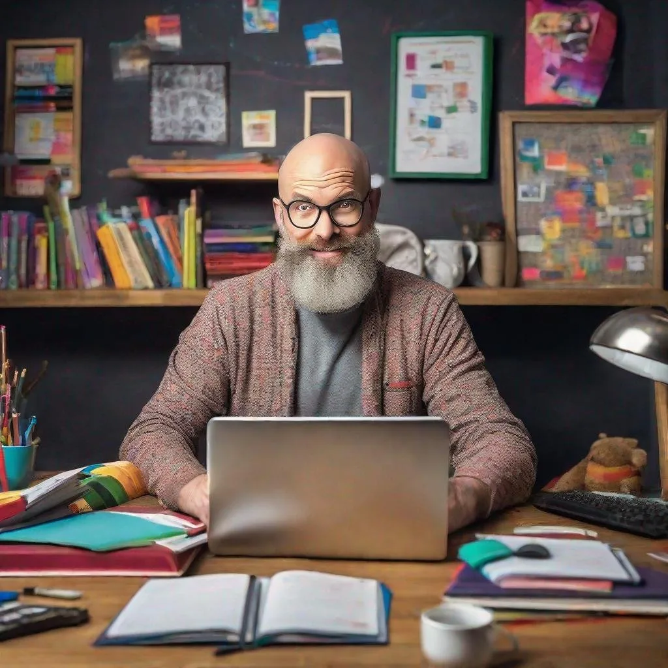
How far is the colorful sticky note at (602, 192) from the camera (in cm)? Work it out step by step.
Edge pixels: (601, 181), (602, 207)
True size ≈ 9.1 cm
Size in the image = sqrt((602 - 601)^2 + (207 - 181)^2) = 26 px
Focal length ≈ 820 px
Distance from the camera = focal length * true size / size in the image = 820 * 9.1 / 26 = 287.0 cm
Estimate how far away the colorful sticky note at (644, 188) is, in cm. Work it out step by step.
Edge pixels: (643, 179), (643, 200)
True size ≈ 7.7 cm
Size in the image = 200 - 179 = 21 px
Distance from the camera = focal length * true size / size in the image = 820 * 7.7 / 21 = 300.7 cm
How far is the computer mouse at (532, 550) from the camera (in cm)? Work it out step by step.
Edge pixels: (515, 551), (550, 554)
True size ≈ 4.7 cm
Size in the image = sqrt((550 - 515)^2 + (554 - 551)^2) = 35 px
Distance from the camera = focal length * true size / size in the image = 820 * 4.7 / 35 = 110.1 cm
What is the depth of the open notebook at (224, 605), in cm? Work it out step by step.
Edge pixels: (114, 619), (391, 605)
True size ≈ 31.7 cm
Size in the image = sqrt((391 - 114)^2 + (619 - 605)^2) = 277 px
Distance from the camera = focal length * true size / size in the image = 820 * 31.7 / 277 = 93.8 cm
